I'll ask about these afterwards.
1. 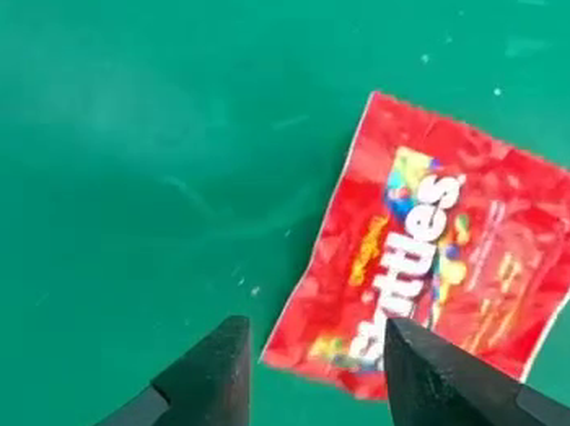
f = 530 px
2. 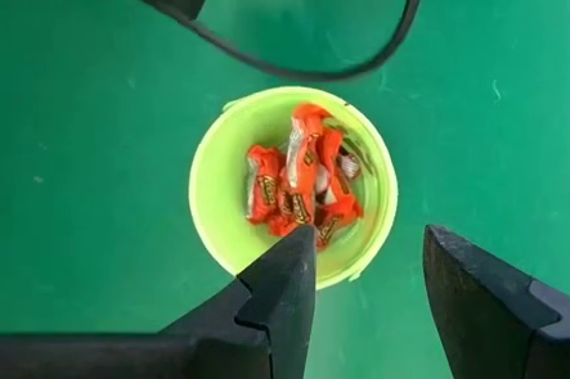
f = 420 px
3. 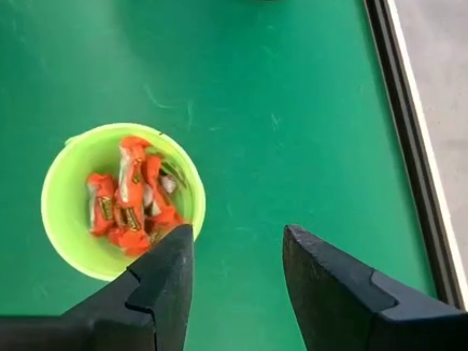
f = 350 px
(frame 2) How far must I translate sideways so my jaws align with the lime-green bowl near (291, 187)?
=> That's 5.0 cm to the left.
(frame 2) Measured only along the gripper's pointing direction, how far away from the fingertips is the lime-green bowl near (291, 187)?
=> About 22.4 cm along the axis.
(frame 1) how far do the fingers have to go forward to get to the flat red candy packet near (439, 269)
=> I'd say 4.1 cm.
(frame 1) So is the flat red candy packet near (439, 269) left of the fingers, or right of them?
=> Easy: right.
